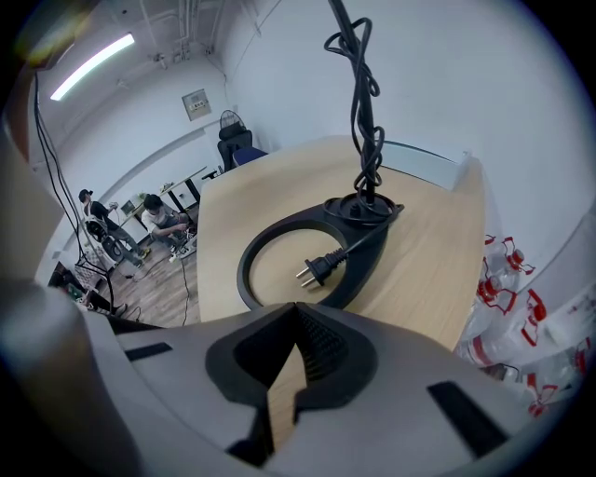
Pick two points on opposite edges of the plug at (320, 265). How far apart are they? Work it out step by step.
Actual size ~ 2.3 cm
Endpoints: (318, 257), (325, 279)
Size in pixels = sqrt((325 - 318)**2 + (279 - 257)**2) = 23 px
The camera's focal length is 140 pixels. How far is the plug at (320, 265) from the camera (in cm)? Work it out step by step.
Depth = focal length * actual size / size in pixels = 140 * 2.3 / 23 = 14.0 cm
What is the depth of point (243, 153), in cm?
112.4
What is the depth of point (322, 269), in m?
0.134
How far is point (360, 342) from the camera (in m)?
0.058
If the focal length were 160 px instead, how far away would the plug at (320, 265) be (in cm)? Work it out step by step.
Depth = focal length * actual size / size in pixels = 160 * 2.3 / 23 = 16.0 cm
